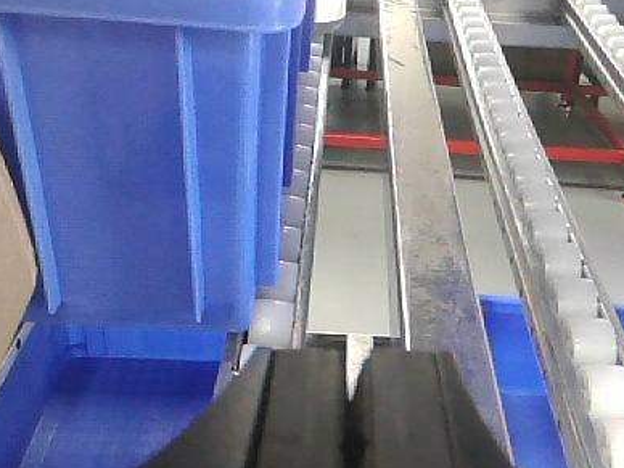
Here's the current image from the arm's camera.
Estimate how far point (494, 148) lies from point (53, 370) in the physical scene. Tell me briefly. About 691 millimetres, straight-line.
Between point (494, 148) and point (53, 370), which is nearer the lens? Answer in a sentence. That's point (494, 148).
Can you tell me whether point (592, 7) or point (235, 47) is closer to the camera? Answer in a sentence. I'd say point (235, 47).
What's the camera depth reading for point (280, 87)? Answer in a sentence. That's 351 millimetres.
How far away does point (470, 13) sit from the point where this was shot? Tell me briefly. Approximately 919 millimetres.
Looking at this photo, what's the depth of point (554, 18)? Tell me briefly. Depth: 1036 millimetres.
